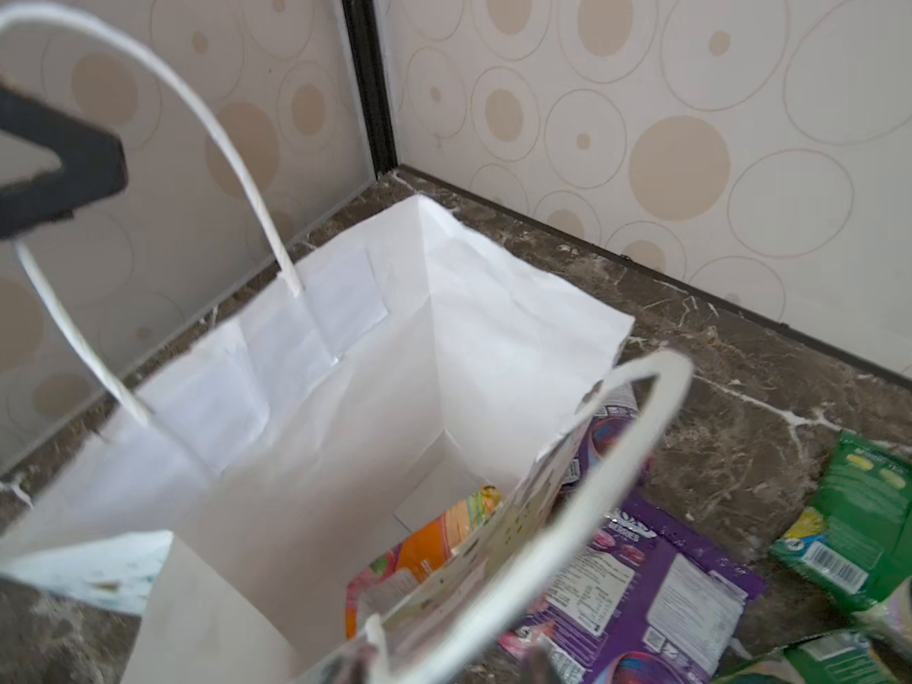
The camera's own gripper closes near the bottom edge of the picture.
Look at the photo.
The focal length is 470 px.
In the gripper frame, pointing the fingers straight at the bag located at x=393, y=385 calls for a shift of 2.7 cm left and 3.4 cm down.
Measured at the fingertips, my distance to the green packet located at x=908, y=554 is 43.2 cm.
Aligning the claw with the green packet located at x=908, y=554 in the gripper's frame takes 35.0 cm right and 15.9 cm down.
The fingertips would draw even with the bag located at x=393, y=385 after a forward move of 21.0 cm.
